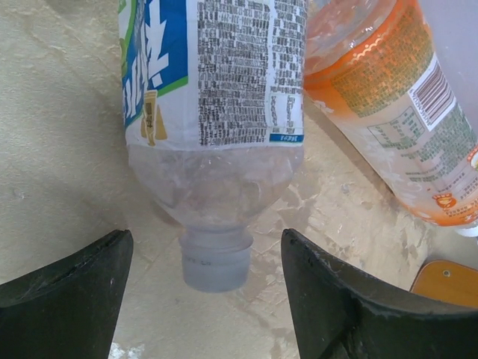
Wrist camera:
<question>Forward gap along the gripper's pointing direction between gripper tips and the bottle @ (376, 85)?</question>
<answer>About 51 mm</answer>
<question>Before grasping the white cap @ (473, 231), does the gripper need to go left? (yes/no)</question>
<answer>No</answer>
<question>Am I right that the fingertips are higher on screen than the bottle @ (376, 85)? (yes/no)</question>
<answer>No</answer>
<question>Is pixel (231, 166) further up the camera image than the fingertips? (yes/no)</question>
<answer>Yes</answer>
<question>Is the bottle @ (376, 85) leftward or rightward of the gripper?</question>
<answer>Right</answer>
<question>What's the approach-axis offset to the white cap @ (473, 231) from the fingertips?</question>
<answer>About 58 mm</answer>
